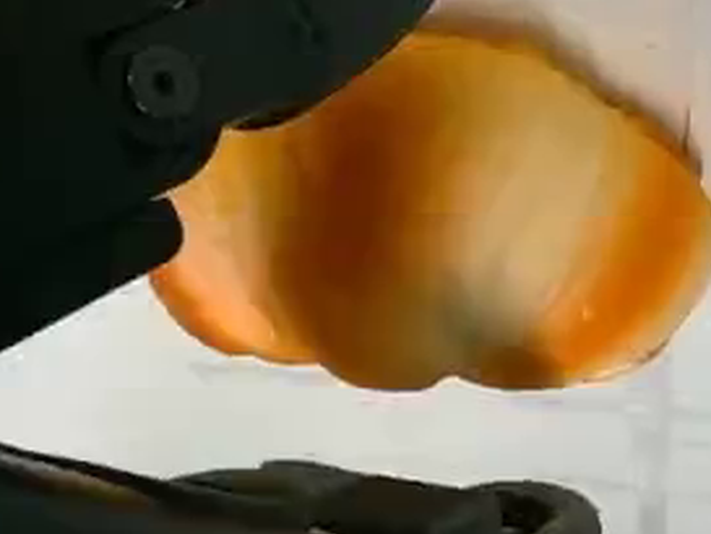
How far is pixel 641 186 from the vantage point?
0.520ft

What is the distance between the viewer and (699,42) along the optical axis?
0.491ft

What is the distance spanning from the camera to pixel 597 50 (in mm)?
156

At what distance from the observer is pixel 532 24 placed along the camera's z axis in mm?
154

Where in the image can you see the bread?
(477, 217)
